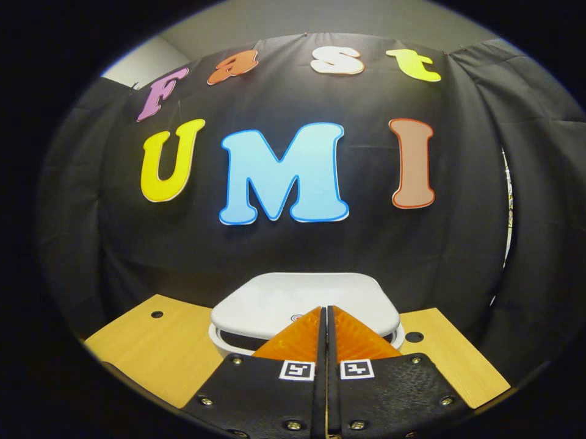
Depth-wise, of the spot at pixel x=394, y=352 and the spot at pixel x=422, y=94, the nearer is the spot at pixel x=394, y=352.
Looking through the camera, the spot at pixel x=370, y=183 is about 468 mm away.
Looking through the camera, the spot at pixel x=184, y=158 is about 516 mm away.
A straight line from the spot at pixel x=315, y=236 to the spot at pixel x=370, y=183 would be 214 mm long.
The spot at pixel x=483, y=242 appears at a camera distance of 405 mm.
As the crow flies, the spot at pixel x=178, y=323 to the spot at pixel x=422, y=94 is 1181 mm.
